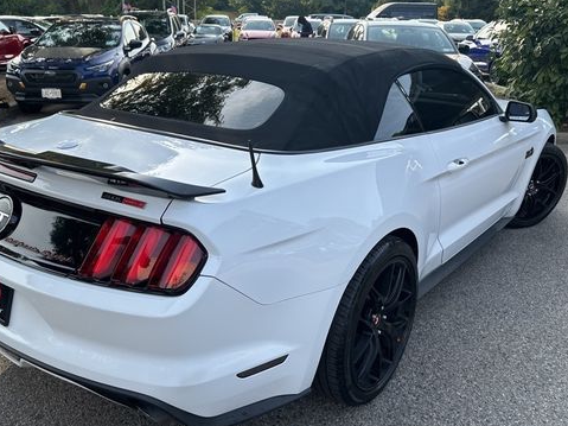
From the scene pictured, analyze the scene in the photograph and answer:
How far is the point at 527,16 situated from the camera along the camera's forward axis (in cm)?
871

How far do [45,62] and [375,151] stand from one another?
791 cm

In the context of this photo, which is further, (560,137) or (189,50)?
(560,137)

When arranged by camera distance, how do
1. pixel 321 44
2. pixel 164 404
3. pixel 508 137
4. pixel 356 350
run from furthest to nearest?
pixel 508 137
pixel 321 44
pixel 356 350
pixel 164 404

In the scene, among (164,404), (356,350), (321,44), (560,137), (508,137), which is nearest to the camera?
(164,404)

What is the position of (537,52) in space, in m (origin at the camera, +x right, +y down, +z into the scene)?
(3.67, -2.32, 8.50)

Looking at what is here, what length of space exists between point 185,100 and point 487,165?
1990mm

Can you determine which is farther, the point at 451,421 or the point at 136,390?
the point at 451,421

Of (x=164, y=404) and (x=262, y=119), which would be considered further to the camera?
(x=262, y=119)

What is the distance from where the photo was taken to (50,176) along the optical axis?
2.05 metres

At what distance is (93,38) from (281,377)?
9.30m

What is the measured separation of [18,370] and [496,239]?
3.77 metres

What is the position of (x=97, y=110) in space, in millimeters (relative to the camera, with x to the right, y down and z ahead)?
(-1037, -568, 3126)

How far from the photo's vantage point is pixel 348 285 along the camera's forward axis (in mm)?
2384

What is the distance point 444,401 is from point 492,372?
0.42 metres

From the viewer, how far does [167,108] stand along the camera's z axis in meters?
2.92

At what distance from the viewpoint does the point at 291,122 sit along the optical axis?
2.54 metres

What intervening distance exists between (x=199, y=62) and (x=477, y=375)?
2.24 m

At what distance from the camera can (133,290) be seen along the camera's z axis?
6.27ft

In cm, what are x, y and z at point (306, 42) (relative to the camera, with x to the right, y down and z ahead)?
(14, -105, 352)

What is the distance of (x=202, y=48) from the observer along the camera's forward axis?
343 centimetres

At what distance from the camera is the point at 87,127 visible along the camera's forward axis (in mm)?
2819

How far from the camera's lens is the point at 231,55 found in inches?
124
